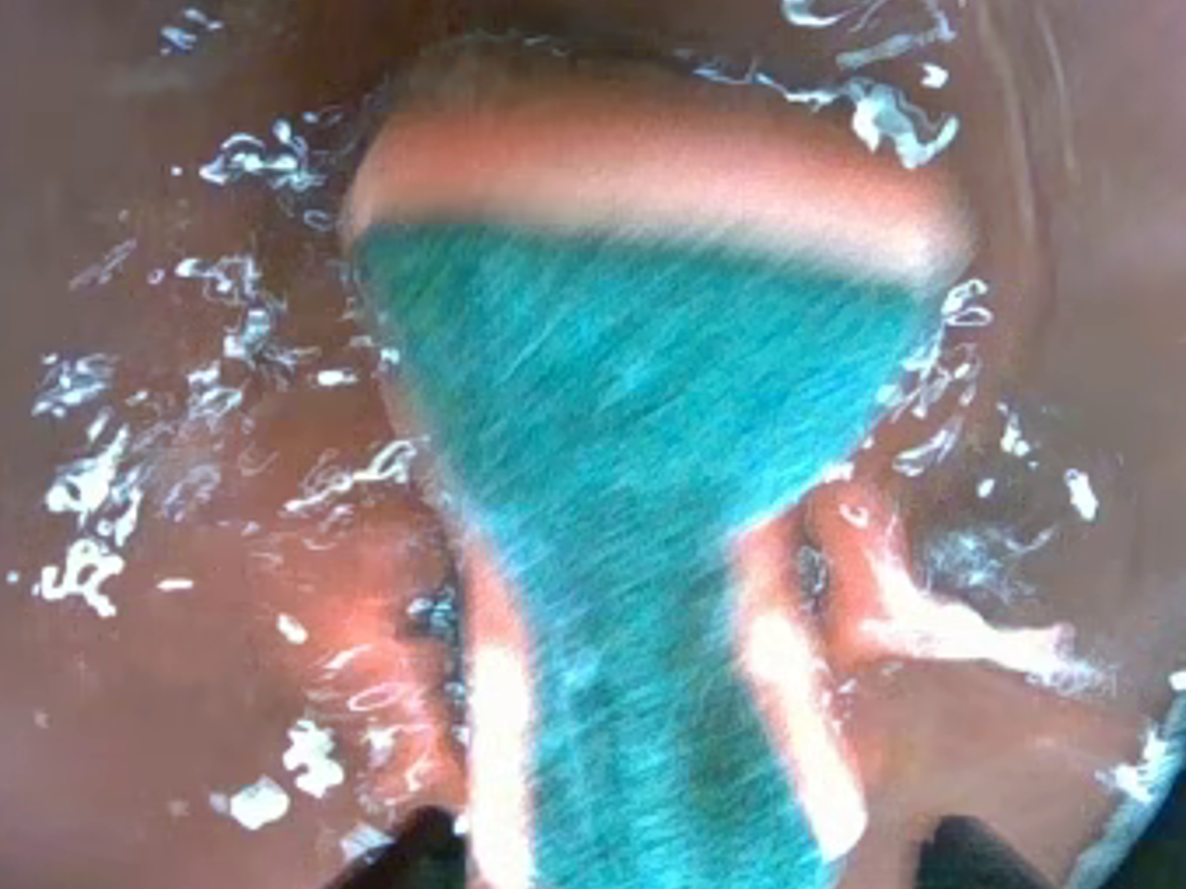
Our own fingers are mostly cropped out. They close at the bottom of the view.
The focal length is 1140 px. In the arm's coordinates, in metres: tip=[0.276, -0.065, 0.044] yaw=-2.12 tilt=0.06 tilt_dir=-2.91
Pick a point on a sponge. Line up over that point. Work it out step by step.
Sponge: pixel (655, 264)
Going straight down, the gripper lands at: (678, 742)
Gap right in the image ≈ -0.002 m
Gap up in the image ≈ 0.045 m
Image right, in the arm's axes = (cos(yaw), sin(yaw)) = (cos(-2.12), sin(-2.12)) = (-0.522, -0.853)
Image up, in the arm's axes = (-sin(yaw), cos(yaw)) = (0.853, -0.522)
Move = gap right × image right + gap up × image up = -0.002 × (-0.522, -0.853) + 0.045 × (0.853, -0.522) = (0.039, -0.022) m
Goal = tip + move = (0.276, -0.065) + (0.039, -0.022) = (0.315, -0.087) m
Distance to move = √(0.039² + (-0.022)²) = 0.045 m
Lined up already (within 0.02 m)? 0.045 ≥ 0.02, so no
